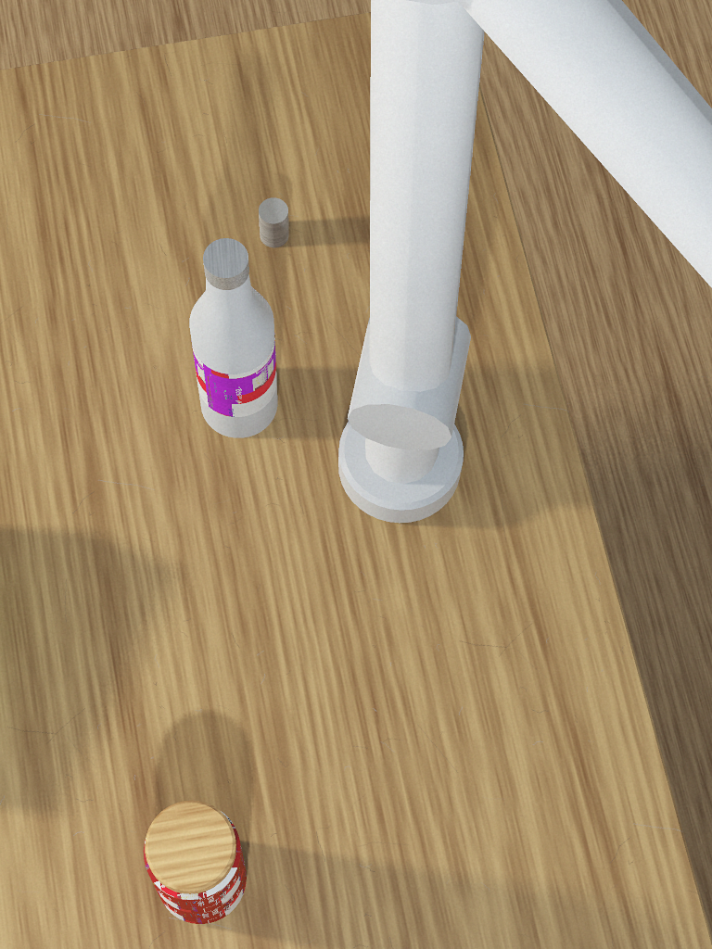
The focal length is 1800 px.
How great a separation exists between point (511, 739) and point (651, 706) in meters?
0.98

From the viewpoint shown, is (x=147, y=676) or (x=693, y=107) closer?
(x=693, y=107)

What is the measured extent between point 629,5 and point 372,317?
1.68 meters

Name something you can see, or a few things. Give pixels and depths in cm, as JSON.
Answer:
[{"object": "cylinder", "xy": [273, 222], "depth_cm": 142.2}, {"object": "bottle", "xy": [234, 345], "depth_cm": 125.4}]

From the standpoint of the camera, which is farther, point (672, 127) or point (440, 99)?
point (440, 99)

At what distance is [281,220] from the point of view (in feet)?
4.67

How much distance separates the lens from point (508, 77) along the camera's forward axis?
2602 mm

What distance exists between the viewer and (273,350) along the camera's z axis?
1.30 metres

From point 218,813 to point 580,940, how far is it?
0.29 m

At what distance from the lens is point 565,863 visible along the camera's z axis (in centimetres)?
127.4

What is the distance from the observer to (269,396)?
4.437 ft

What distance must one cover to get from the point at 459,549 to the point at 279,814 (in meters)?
0.24

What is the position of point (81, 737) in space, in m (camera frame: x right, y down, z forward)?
(-0.199, 0.190, 1.301)

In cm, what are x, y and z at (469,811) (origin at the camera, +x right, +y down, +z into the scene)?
(8.1, 24.1, 128.7)

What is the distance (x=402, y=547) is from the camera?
1.36m

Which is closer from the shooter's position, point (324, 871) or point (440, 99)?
point (440, 99)

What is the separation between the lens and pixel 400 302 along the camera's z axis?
1081mm

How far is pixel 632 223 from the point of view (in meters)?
2.51
